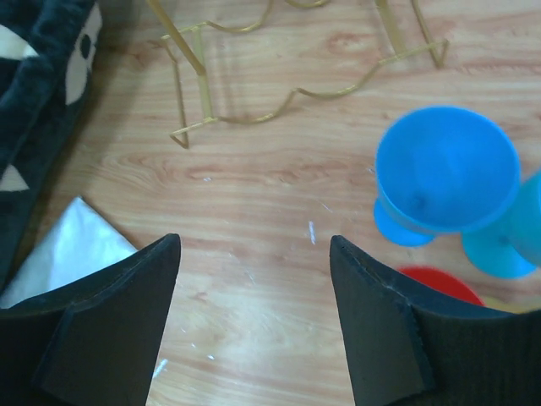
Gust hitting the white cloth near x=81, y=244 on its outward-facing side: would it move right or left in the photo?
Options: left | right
right
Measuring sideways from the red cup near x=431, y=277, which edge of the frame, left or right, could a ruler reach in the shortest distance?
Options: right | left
right
